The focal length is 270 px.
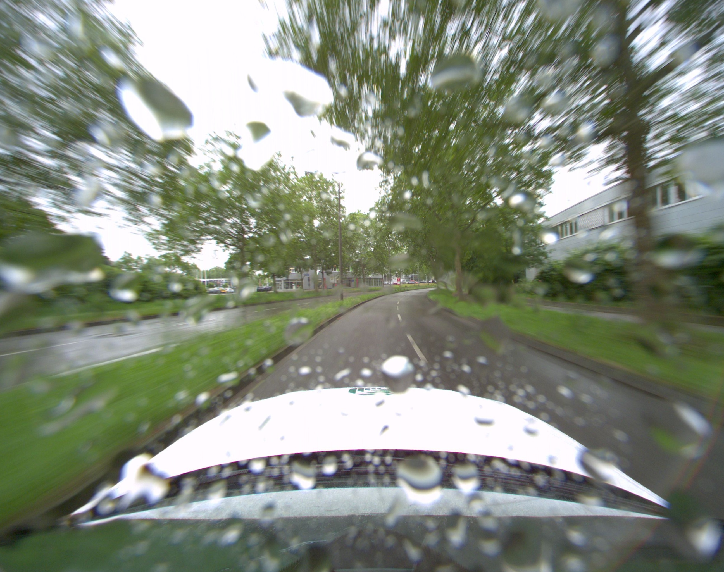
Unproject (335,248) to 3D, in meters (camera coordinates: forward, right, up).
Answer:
(42.79, -5.01, 5.57)

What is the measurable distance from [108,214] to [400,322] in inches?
587

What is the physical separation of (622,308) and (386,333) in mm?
6188

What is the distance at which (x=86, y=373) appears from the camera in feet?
12.4

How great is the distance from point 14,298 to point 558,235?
176 feet

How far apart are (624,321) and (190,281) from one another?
131 ft

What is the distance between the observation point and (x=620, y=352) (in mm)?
5144

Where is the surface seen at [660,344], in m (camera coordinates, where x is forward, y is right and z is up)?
(5.48, 5.94, -1.20)

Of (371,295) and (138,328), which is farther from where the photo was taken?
(371,295)

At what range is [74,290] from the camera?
1893 cm

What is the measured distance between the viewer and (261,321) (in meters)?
9.30

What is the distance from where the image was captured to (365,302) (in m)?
24.3

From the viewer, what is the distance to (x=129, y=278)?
2398 cm

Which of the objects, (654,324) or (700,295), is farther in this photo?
(700,295)

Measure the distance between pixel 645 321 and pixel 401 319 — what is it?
799 centimetres

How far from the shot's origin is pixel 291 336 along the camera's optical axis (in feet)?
23.2

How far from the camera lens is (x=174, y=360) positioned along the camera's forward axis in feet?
15.9

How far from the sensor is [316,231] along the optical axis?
125 ft

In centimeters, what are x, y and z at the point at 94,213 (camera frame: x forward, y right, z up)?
(1267, -1276, 327)

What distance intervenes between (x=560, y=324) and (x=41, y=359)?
520 inches

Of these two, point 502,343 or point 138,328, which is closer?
point 502,343

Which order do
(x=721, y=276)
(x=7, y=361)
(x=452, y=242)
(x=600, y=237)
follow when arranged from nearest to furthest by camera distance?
(x=7, y=361) < (x=721, y=276) < (x=452, y=242) < (x=600, y=237)

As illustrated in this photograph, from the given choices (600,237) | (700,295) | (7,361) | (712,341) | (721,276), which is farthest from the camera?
(600,237)
